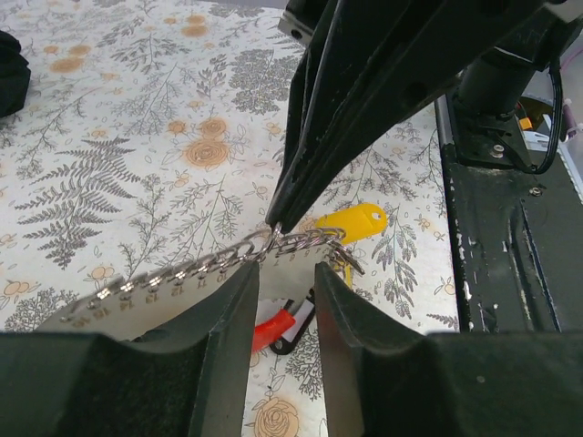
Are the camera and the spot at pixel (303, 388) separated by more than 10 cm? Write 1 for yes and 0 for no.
1
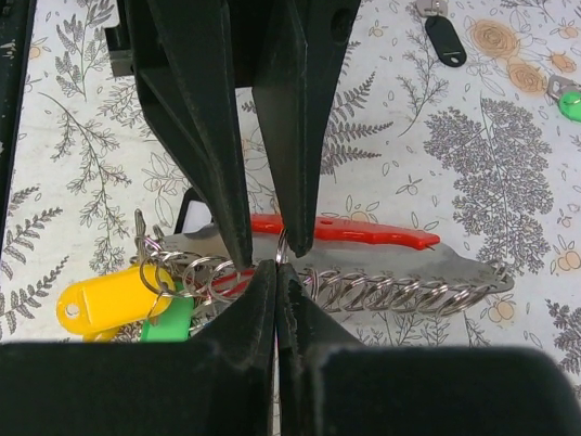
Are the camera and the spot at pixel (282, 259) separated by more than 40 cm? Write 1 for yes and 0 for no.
0
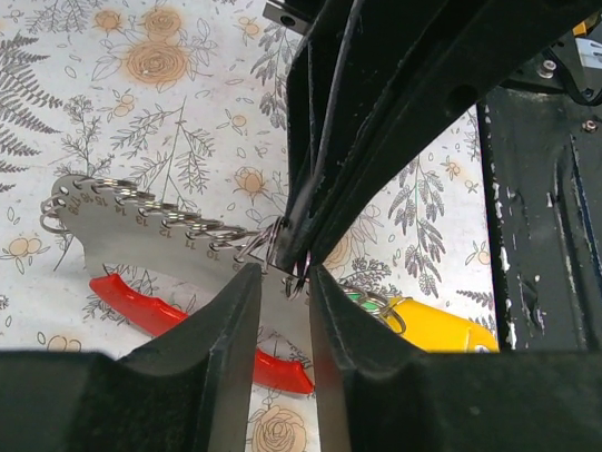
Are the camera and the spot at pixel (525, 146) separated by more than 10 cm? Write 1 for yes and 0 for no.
1
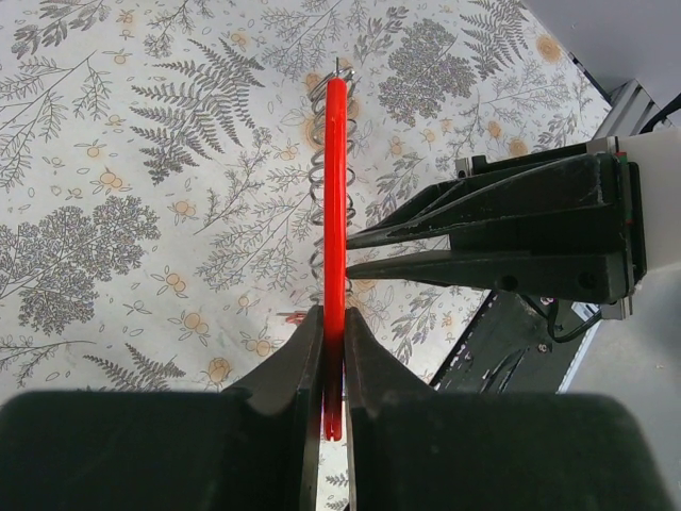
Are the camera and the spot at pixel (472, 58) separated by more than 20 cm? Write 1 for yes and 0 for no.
1
